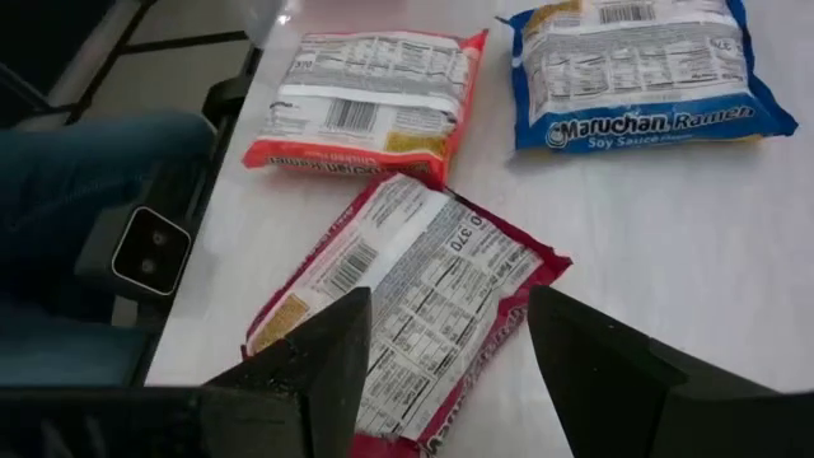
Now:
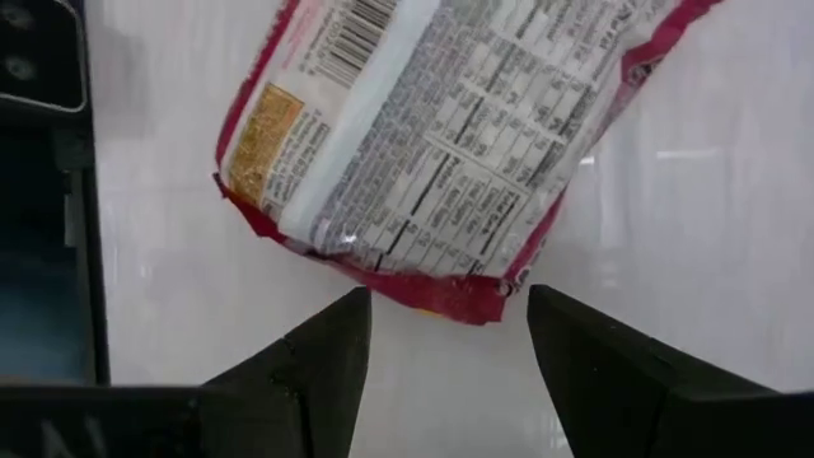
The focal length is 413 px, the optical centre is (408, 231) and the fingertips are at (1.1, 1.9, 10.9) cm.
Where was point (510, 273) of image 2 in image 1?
[422, 438]
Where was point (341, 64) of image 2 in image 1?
[336, 288]
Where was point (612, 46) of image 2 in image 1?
[486, 296]
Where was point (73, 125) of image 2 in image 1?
[155, 301]
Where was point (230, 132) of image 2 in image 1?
[261, 320]
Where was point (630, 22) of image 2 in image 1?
[498, 284]
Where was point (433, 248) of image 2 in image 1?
[369, 410]
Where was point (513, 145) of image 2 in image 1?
[427, 347]
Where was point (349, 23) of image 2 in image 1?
[344, 266]
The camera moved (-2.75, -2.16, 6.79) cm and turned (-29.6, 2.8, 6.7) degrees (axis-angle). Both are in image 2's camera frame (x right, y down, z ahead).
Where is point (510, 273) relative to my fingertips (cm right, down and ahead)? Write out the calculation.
Same point in image 1: (422, 438)
Lens distortion: small
Corrected for the turn = (422, 438) rotated by (29.6, -2.8, -6.7) degrees = (411, 208)
Disparity in x = 411 - 510 = -99 px
Pixels from centre = 411 - 408 = 3 px
Depth = (focal length * move right - pixels from centre * move ahead) / disparity = (413 * (-2.75) - 3 * 6.79) / (-99) = (-1135.75 - 20.37) / (-99) = -1156.12 / (-99) = 11.7 cm
Right of the camera = (x - centre x) * depth / focal length = (510 - 408) * 11.7 / 413 = 2.9 cm
Down from the camera = (y - centre y) * depth / focal length = (273 - 231) * 11.7 / 413 = 1.2 cm
From the fingertips = (right, down, depth) - fingertips = (2.9, 1.2, 11.7) - (1.1, 1.9, 10.9) = (1.8, -0.7, 0.8) cm
If I closed now, would that point be between the fingertips? maybe
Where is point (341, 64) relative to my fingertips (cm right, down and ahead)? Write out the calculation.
Same point in image 1: (336, 288)
Lens distortion: small
Corrected for the turn = (336, 288) rotated by (29.6, -2.8, -6.7) degrees = (304, 77)
Disparity in x = 304 - 341 = -37 px
Pixels from centre = 304 - 408 = -104 px
Depth = (focal length * move right - pixels from centre * move ahead) / disparity = (413 * (-2.75) - (-104) * 6.79) / (-37) = (-1135.75 - (-706.16)) / (-37) = -429.59 / (-37) = 11.6 cm
Right of the camera = (x - centre x) * depth / focal length = (341 - 408) * 11.6 / 413 = -1.9 cm
Down from the camera = (y - centre y) * depth / focal length = (64 - 231) * 11.6 / 413 = -4.7 cm
From the fingertips = (right, down, depth) - fingertips = (-1.9, -4.7, 11.6) - (1.1, 1.9, 10.9) = (-3.0, -6.6, 0.7) cm
If I closed now, would that point be between the fingertips? no
